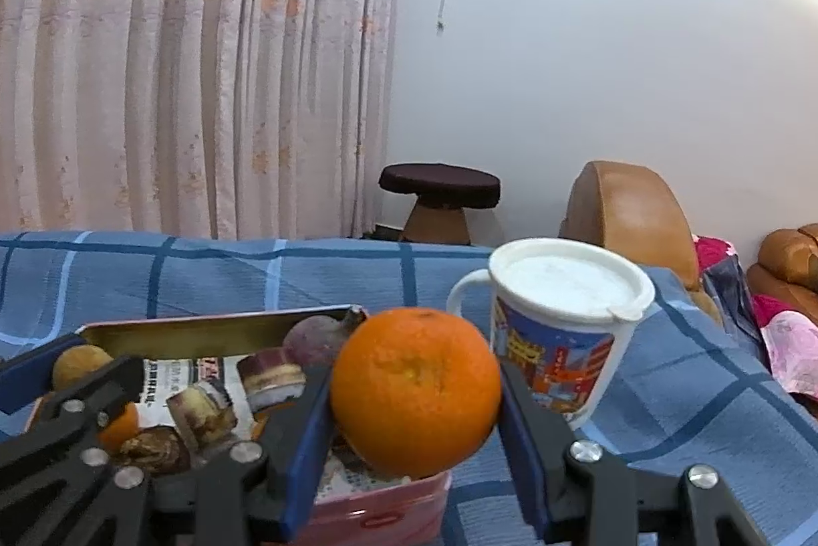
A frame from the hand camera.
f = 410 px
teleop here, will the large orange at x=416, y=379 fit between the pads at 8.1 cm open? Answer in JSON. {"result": true}
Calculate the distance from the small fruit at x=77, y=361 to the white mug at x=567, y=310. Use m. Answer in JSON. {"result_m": 0.214}
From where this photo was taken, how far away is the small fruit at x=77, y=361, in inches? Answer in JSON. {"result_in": 4.4}
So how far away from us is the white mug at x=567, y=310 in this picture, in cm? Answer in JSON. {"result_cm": 18.7}
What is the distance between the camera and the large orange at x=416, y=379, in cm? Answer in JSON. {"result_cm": 9.4}
